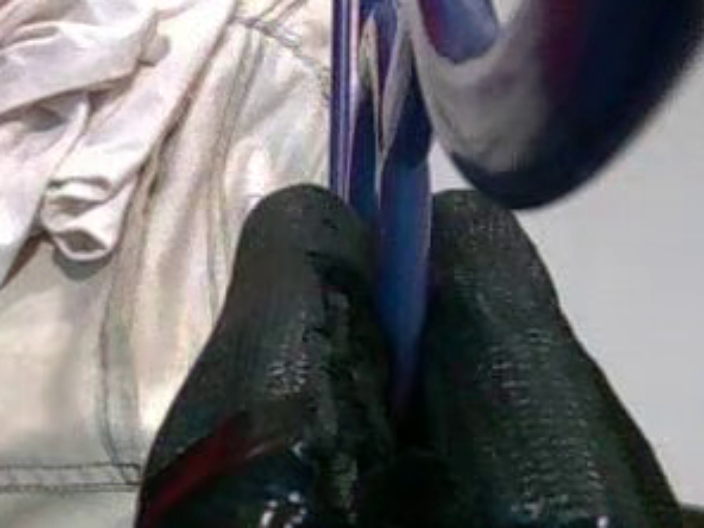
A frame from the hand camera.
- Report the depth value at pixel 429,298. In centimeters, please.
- 7.5 cm
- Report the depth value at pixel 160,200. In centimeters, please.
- 35.3 cm
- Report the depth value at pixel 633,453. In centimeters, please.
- 6.5 cm
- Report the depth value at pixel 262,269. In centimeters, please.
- 7.5 cm
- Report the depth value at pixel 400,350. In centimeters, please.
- 7.4 cm
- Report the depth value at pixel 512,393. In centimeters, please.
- 6.5 cm
